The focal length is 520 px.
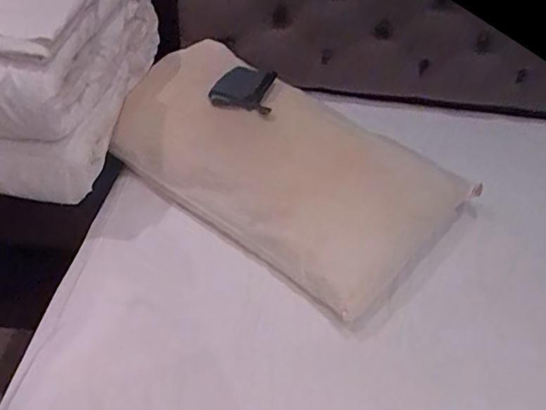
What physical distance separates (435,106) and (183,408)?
30.57 inches

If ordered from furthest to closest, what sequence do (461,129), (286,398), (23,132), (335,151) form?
(461,129)
(335,151)
(23,132)
(286,398)

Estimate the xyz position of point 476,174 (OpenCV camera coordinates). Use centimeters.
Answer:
(40.8, -6.1, 104.8)

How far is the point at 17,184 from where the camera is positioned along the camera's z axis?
0.847 metres

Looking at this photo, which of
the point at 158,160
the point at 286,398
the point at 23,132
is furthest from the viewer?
the point at 158,160

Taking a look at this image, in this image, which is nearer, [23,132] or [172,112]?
[23,132]

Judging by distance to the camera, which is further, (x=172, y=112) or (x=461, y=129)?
(x=461, y=129)

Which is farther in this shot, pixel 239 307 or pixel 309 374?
pixel 239 307

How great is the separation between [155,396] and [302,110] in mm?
514

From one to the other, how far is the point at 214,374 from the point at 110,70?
58.9cm

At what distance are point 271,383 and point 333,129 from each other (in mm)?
410

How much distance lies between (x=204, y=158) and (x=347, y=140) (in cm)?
25.0

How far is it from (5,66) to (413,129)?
785mm

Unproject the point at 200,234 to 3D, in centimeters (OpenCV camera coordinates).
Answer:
(-12.2, 5.1, 88.6)

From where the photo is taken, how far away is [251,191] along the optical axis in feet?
2.840

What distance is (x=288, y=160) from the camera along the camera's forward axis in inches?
35.30

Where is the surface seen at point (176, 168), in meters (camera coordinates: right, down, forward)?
(-0.172, -0.066, 0.932)

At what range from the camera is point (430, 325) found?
0.792 metres

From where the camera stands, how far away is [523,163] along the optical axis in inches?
39.44

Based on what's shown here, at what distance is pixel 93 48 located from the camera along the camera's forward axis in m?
0.906

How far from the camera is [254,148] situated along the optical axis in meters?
0.927

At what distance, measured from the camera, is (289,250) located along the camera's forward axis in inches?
32.20

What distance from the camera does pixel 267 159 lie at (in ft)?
2.974
